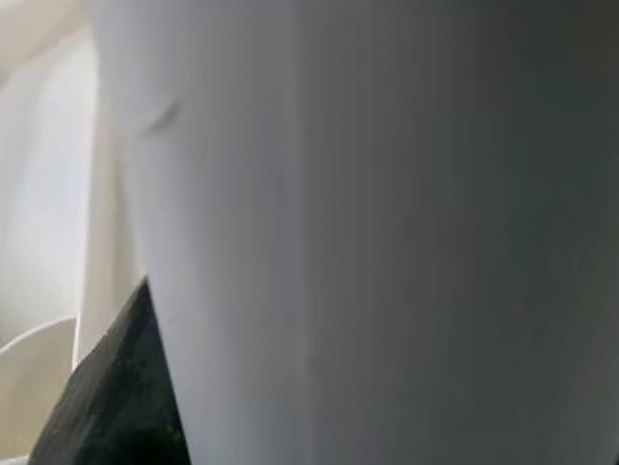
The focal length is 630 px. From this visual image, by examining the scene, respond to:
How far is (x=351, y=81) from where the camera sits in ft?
0.15

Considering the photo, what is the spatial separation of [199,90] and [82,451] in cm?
3.6

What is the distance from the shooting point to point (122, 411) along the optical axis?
0.06 metres

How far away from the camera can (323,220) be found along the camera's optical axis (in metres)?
0.05

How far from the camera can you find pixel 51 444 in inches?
2.46

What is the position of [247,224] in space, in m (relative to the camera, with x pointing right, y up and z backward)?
(-0.005, 0.001, -0.055)

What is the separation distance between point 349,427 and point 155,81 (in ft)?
0.12

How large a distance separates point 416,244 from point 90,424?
36mm

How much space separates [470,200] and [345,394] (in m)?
0.02

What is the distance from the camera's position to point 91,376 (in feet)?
0.22

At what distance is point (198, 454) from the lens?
0.06 meters

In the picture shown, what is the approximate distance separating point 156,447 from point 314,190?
0.03 meters

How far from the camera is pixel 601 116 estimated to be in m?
0.05

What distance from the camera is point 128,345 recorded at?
0.222 ft

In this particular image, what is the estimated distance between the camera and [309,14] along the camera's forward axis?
0.04 meters

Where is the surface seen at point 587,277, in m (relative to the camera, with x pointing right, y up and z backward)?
(0.024, -0.004, -0.055)

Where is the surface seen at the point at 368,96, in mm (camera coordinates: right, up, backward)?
(4, 10, -47)
